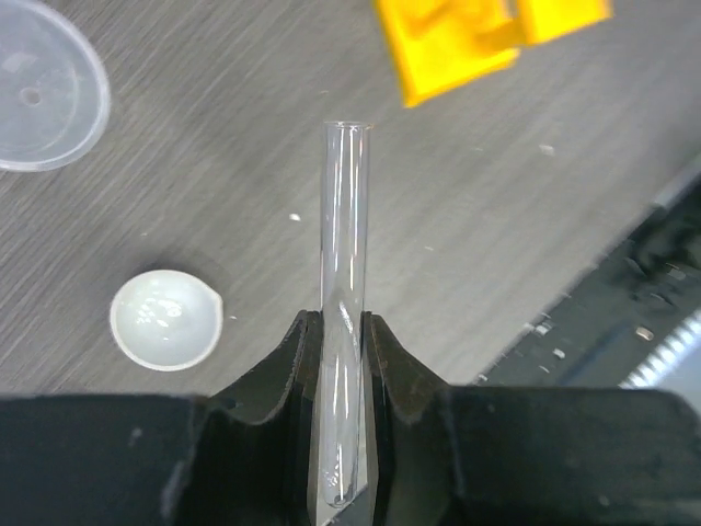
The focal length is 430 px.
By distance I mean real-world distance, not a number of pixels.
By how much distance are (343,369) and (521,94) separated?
0.803 ft

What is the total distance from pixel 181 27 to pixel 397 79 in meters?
0.133

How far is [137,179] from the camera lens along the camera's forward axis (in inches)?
10.34

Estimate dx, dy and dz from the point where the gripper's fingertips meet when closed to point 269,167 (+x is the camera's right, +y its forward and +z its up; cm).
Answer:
(-4.9, 12.5, 8.1)

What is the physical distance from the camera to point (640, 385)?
369mm

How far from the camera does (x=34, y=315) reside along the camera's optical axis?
0.270 m

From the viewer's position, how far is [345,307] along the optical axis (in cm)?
13.7

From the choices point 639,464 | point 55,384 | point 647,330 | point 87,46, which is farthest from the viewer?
point 647,330

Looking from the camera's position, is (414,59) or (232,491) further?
(414,59)

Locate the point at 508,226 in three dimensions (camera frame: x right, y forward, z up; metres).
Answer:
(0.115, 0.313, 0.029)

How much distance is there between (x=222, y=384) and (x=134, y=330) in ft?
0.237

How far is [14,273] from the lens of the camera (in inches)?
10.34

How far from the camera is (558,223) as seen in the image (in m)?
0.320

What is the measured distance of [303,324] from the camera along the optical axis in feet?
0.408

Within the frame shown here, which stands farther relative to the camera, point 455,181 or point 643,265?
point 643,265

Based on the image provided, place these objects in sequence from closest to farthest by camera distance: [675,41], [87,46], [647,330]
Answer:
[87,46]
[675,41]
[647,330]

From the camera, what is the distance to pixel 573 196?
31.7 centimetres

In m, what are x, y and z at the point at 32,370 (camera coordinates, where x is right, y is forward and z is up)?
(-0.209, 0.278, -0.069)

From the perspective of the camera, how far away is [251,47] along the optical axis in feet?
0.842

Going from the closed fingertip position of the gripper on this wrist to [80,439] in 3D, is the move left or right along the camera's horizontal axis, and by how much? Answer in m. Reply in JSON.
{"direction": "left", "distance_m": 0.017}

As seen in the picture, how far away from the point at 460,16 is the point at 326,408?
0.241 meters

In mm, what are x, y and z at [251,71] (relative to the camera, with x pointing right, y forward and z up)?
(-61, 260, 117)

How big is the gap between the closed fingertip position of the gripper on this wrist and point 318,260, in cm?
14.7

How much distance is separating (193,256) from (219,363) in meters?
0.077

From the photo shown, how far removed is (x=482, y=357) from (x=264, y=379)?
282 mm

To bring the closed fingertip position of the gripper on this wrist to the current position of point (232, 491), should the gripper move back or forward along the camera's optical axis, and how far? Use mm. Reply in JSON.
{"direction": "back", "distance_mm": 107}

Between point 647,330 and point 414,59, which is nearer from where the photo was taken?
point 414,59
